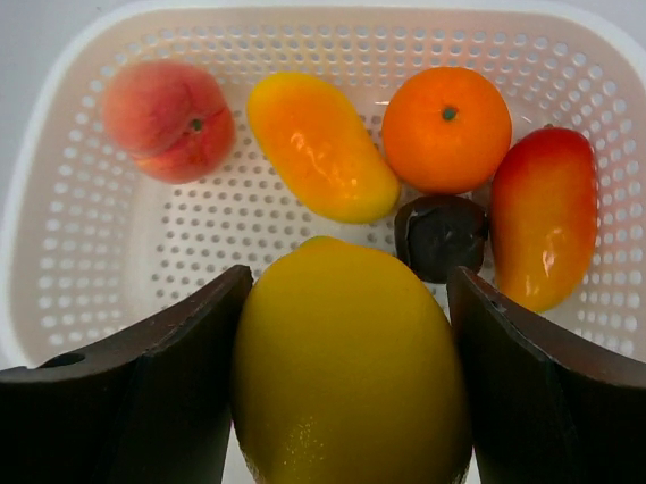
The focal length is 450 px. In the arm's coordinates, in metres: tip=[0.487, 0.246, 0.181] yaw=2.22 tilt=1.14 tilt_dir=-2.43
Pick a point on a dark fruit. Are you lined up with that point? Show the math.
Dark fruit: at (441, 236)
Spot straight below the gripper: (352, 275)
Offset right in the picture ≈ 0.035 m
Offset up in the picture ≈ 0.034 m
Picture right, in the arm's axes = (cos(yaw), sin(yaw)) = (cos(2.22), sin(2.22)) = (-0.605, 0.797)
Picture up, in the arm's axes = (-sin(yaw), cos(yaw)) = (-0.797, -0.605)
Move = offset right × picture right + offset up × picture up = 0.035 × (-0.605, 0.797) + 0.034 × (-0.797, -0.605) = (-0.048, 0.007) m
Target = tip + move = (0.487, 0.246) + (-0.048, 0.007) = (0.439, 0.253) m
Distance to move = √((-0.048)² + 0.007²) = 0.049 m
Lined up (within 0.02 m)? 0.049 ≥ 0.02, so no
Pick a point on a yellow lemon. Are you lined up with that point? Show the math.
Yellow lemon: at (350, 366)
Spot straight below the gripper: (352, 275)
Offset right in the picture ≈ 0.008 m
Offset up in the picture ≈ -0.025 m
Picture right, in the arm's axes = (cos(yaw), sin(yaw)) = (cos(2.22), sin(2.22)) = (-0.605, 0.797)
Picture up, in the arm's axes = (-sin(yaw), cos(yaw)) = (-0.797, -0.605)
Move = offset right × picture right + offset up × picture up = 0.008 × (-0.605, 0.797) + (-0.025) × (-0.797, -0.605) = (0.015, 0.022) m
Target = tip + move = (0.487, 0.246) + (0.015, 0.022) = (0.502, 0.268) m
Distance to move = √(0.015² + 0.022²) = 0.027 m
Lined up (within 0.02 m)? 0.027 ≥ 0.02, so no
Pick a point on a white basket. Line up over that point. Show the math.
White basket: at (341, 13)
Spot straight below the gripper: (352, 275)
Offset right in the picture ≈ -0.018 m
Offset up in the picture ≈ 0.160 m
Picture right, in the arm's axes = (cos(yaw), sin(yaw)) = (cos(2.22), sin(2.22)) = (-0.605, 0.797)
Picture up, in the arm's axes = (-sin(yaw), cos(yaw)) = (-0.797, -0.605)
Move = offset right × picture right + offset up × picture up = -0.018 × (-0.605, 0.797) + 0.160 × (-0.797, -0.605) = (-0.117, -0.111) m
Target = tip + move = (0.487, 0.246) + (-0.117, -0.111) = (0.370, 0.135) m
Distance to move = √((-0.117)² + (-0.111)²) = 0.161 m
Lined up already (within 0.02 m)? 0.161 ≥ 0.02, so no
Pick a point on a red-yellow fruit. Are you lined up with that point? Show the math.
Red-yellow fruit: at (544, 217)
Spot straight below the gripper: (352, 275)
Offset right in the picture ≈ 0.092 m
Offset up in the picture ≈ 0.043 m
Picture right, in the arm's axes = (cos(yaw), sin(yaw)) = (cos(2.22), sin(2.22)) = (-0.605, 0.797)
Picture up, in the arm's axes = (-sin(yaw), cos(yaw)) = (-0.797, -0.605)
Move = offset right × picture right + offset up × picture up = 0.092 × (-0.605, 0.797) + 0.043 × (-0.797, -0.605) = (-0.090, 0.047) m
Target = tip + move = (0.487, 0.246) + (-0.090, 0.047) = (0.397, 0.293) m
Distance to move = √((-0.090)² + 0.047²) = 0.102 m
Lined up (within 0.02 m)? 0.102 ≥ 0.02, so no
